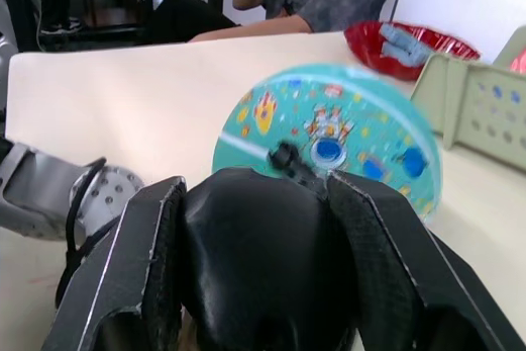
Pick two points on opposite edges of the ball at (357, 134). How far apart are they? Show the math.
Physical size ≈ 14.5 cm
Endpoints: (234, 107), (438, 152)
Apparent size = sqrt((438 - 234)^2 + (152 - 107)^2) = 209 px
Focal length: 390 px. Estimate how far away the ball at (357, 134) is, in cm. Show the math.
Depth = focal length * physical size / apparent size = 390 * 14.5 / 209 = 27.1 cm
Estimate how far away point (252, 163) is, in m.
0.269
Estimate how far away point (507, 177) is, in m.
0.452
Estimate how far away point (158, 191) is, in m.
0.083
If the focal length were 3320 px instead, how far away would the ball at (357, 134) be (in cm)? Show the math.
Depth = focal length * physical size / apparent size = 3320 * 14.5 / 209 = 230.3 cm
